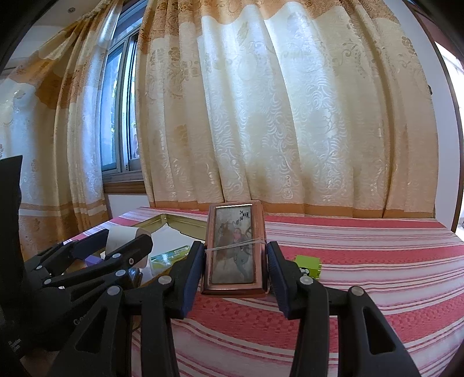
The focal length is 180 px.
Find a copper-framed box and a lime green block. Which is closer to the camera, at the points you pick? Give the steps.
Copper-framed box: at (234, 216), depth ~ 13.1 cm
Lime green block: at (311, 263), depth ~ 23.1 cm
Compare the depths: 13.1 < 23.1
Closer: copper-framed box
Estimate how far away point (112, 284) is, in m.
0.07
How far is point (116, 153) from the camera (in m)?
0.83
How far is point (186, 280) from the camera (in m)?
0.08
